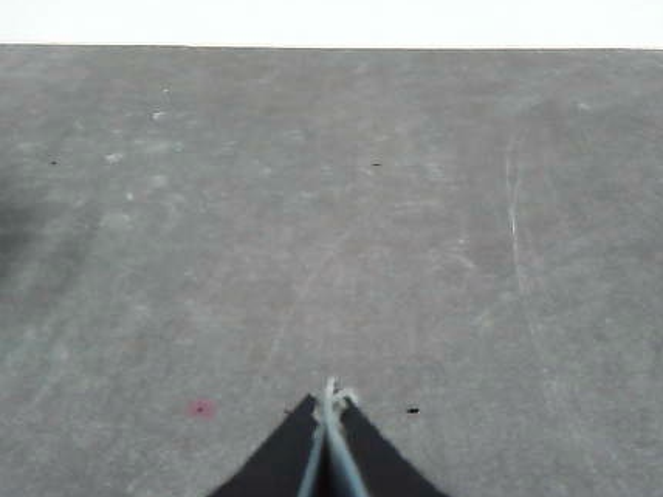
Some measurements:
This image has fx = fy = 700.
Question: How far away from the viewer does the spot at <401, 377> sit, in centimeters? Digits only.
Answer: 31

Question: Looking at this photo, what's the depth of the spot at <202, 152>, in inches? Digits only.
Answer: 20

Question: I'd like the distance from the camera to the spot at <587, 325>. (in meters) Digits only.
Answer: 0.34

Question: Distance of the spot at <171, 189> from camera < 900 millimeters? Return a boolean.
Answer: true

